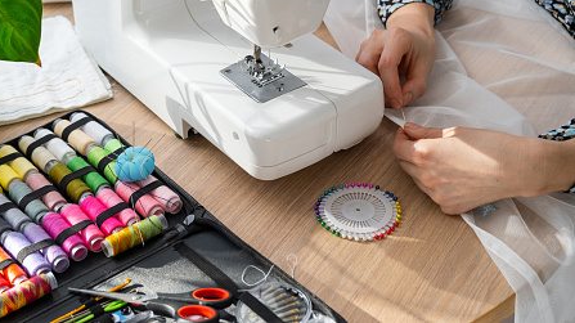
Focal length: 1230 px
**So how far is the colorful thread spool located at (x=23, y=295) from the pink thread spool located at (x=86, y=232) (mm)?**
85 millimeters

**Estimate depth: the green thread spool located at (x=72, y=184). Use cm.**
110.8 centimeters

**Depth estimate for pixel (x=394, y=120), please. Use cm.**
120.4 centimeters

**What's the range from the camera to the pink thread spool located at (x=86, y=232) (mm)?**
1060 millimeters

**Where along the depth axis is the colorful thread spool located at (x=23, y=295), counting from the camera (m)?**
1.003 meters

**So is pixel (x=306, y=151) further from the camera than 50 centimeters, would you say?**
Yep

